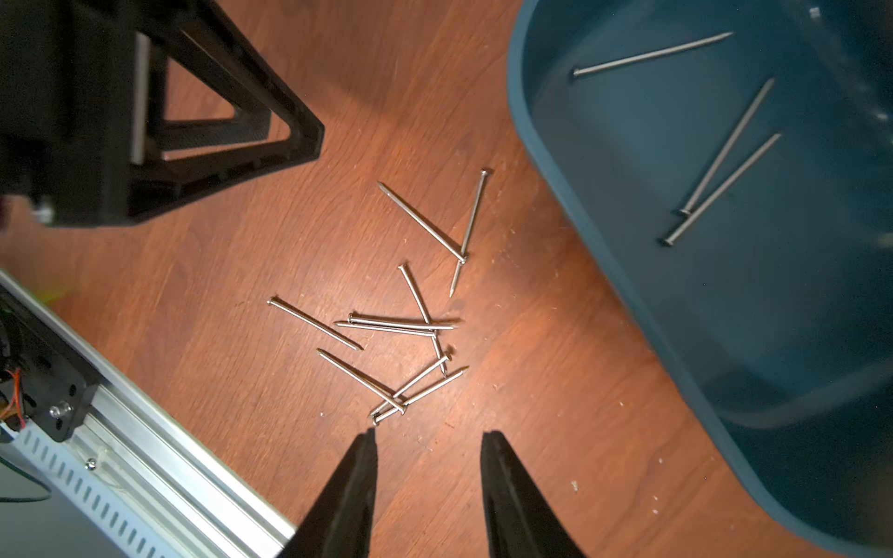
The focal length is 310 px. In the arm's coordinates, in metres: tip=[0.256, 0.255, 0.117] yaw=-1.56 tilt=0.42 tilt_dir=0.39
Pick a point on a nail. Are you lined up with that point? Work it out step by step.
Nail: at (274, 301)
Spot straight below the gripper: (464, 348)
Offset right in the picture ≈ -0.132 m
Offset up in the picture ≈ 0.024 m
Picture right, in the arm's axes = (cos(yaw), sin(yaw)) = (cos(-1.56), sin(-1.56)) = (0.011, -1.000)
Picture up, in the arm's axes = (-sin(yaw), cos(yaw)) = (1.000, 0.011)
Move = offset right · picture right + offset up · picture up = -0.132 · (0.011, -1.000) + 0.024 · (1.000, 0.011) = (0.023, 0.132) m
New position = tip + move = (0.256, 0.255) + (0.023, 0.132) = (0.279, 0.387) m
Distance to move = √(0.023² + 0.132²) = 0.134 m
Lined up (within 0.02 m)? 0.134 ≥ 0.02, so no
